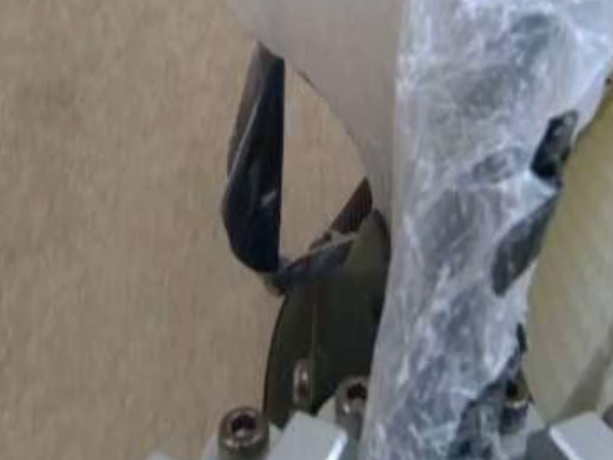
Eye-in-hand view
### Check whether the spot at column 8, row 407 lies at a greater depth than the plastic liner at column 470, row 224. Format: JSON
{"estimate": true}

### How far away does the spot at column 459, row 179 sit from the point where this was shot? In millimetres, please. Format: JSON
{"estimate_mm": 84}

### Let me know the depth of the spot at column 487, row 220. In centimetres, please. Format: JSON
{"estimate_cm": 8.4}

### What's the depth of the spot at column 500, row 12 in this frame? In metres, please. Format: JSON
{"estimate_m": 0.082}

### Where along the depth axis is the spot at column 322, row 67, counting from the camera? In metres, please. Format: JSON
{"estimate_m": 0.131}

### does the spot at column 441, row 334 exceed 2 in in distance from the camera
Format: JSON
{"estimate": true}

